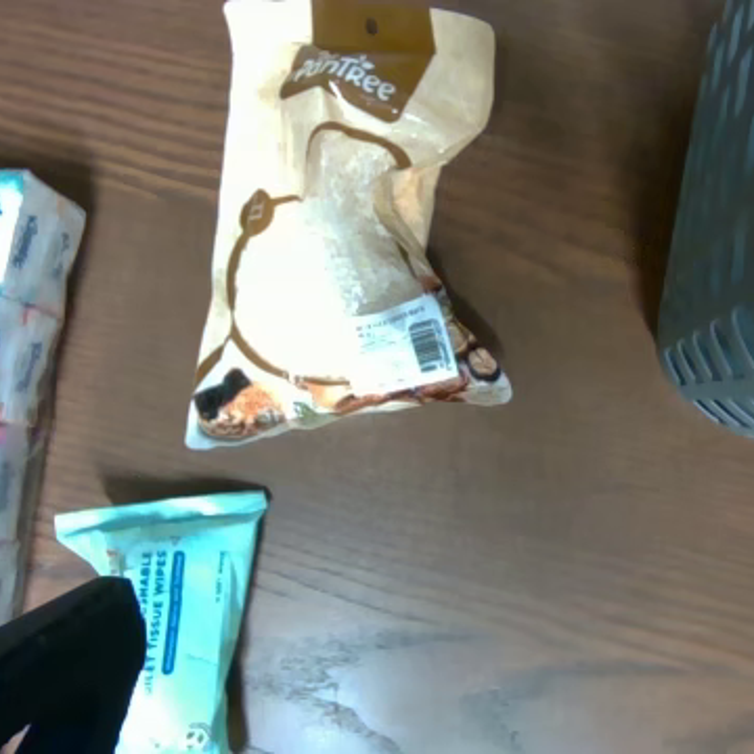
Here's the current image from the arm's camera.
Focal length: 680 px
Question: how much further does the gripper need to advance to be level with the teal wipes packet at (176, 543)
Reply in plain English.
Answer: To be level with the teal wipes packet at (176, 543), the gripper must still advance 162 millimeters.

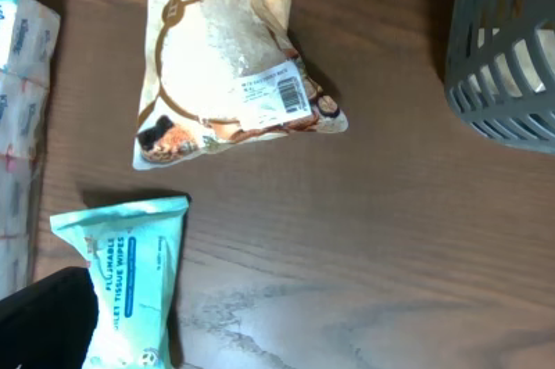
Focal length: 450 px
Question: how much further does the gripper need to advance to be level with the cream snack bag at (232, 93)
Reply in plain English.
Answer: To be level with the cream snack bag at (232, 93), the gripper must still advance 222 millimeters.

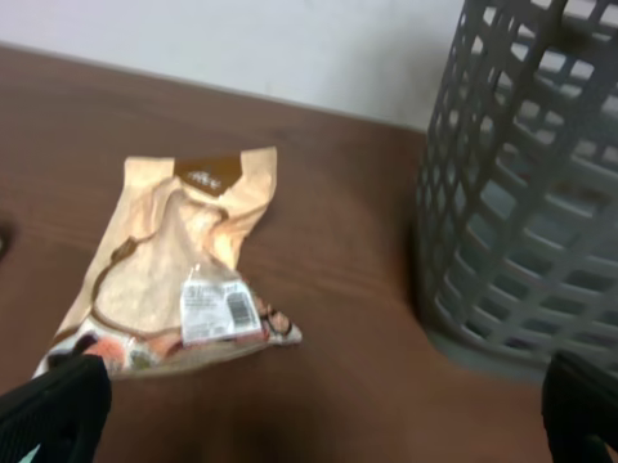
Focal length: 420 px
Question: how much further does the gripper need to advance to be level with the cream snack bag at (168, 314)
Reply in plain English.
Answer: To be level with the cream snack bag at (168, 314), the gripper must still advance 142 millimeters.

